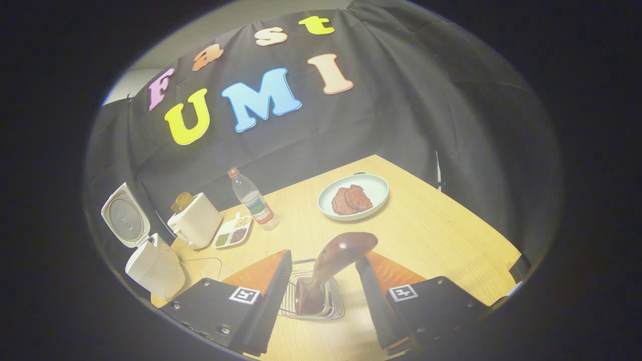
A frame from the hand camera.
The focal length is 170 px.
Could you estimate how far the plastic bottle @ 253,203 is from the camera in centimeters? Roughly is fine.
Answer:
41cm.
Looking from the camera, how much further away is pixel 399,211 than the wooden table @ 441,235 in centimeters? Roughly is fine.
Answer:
11cm.
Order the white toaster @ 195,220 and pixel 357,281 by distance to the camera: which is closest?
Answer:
Pixel 357,281.
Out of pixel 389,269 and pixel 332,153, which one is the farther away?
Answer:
Pixel 332,153.
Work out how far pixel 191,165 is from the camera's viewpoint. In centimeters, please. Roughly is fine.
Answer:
68cm.
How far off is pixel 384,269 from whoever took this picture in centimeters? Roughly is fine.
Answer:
10cm.
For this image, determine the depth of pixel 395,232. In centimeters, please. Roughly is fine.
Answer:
28cm.
